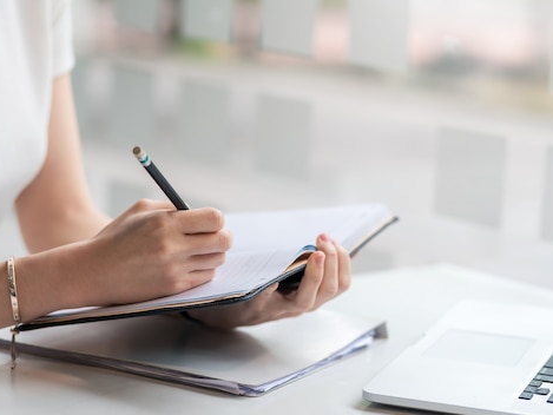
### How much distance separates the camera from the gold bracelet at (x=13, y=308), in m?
1.219 m

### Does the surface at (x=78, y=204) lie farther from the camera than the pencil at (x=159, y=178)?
yep

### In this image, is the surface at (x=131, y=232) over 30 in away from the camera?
yep

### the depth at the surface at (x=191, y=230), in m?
1.188 m

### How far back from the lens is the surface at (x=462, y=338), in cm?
129.7 cm

